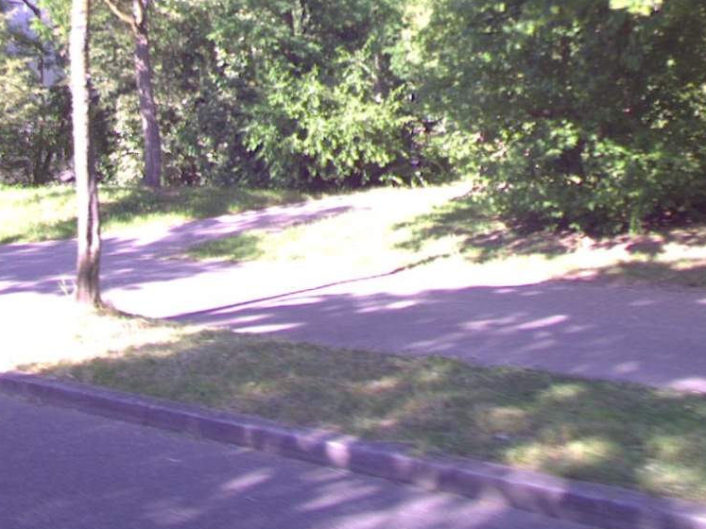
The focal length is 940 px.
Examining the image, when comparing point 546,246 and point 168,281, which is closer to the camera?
point 168,281

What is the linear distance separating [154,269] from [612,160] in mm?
6580

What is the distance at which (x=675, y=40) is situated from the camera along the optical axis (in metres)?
12.9

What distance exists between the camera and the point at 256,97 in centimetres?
2334

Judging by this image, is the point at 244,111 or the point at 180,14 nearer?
the point at 244,111

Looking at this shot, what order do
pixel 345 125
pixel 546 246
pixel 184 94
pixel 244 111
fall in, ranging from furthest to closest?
pixel 184 94, pixel 244 111, pixel 345 125, pixel 546 246

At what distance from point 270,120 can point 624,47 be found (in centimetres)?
1006

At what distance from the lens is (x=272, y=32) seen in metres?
22.8

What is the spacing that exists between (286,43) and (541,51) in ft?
41.8

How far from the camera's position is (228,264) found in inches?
546

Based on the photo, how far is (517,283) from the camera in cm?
1094

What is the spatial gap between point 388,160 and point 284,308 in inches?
484

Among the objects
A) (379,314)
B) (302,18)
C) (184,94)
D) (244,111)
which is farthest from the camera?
(302,18)

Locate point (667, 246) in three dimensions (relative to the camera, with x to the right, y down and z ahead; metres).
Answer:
(4.06, -0.24, 12.35)

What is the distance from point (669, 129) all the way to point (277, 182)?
9.95 metres

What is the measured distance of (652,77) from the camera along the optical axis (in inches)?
501

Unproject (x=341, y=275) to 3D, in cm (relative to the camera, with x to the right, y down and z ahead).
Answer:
(-15, 13, 1226)

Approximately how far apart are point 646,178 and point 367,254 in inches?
162

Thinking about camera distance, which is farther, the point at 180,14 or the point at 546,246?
the point at 180,14

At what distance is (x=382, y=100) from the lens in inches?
945

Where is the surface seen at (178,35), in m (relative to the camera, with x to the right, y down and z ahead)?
(-4.88, -6.19, 25.66)

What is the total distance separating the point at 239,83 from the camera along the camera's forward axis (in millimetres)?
23237

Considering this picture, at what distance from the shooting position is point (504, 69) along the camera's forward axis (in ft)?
45.2
